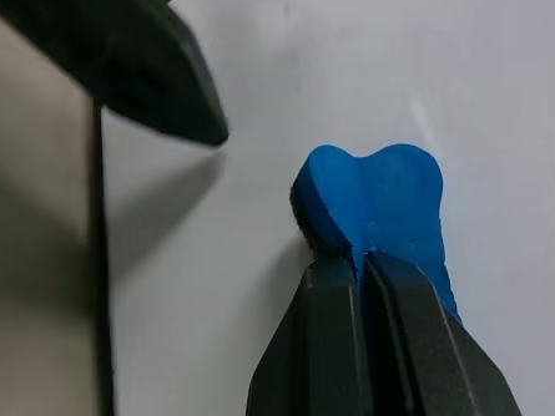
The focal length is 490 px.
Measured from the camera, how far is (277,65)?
5.94 inches

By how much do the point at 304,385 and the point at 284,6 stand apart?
13.2cm

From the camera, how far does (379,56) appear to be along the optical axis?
13.9cm

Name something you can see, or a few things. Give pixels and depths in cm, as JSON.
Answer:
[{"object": "eraser", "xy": [377, 204], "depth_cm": 10.6}]

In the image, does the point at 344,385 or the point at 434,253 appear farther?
the point at 434,253

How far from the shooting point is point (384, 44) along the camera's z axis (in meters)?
0.140

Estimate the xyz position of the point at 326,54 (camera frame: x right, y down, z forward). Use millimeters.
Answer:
(15, -46, 146)

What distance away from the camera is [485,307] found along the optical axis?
103 mm

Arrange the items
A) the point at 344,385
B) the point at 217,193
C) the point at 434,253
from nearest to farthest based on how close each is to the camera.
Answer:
the point at 344,385 < the point at 434,253 < the point at 217,193

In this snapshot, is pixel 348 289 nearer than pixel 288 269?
Yes

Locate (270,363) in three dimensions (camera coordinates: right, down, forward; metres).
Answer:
(-0.001, 0.022, 0.069)

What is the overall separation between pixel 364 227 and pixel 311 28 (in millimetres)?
78

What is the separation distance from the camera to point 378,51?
0.458ft

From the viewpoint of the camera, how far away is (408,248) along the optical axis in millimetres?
102

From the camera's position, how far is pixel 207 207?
0.138m

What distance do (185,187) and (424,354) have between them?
0.314ft

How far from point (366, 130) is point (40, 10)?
0.261 ft

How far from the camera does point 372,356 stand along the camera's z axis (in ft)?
0.244
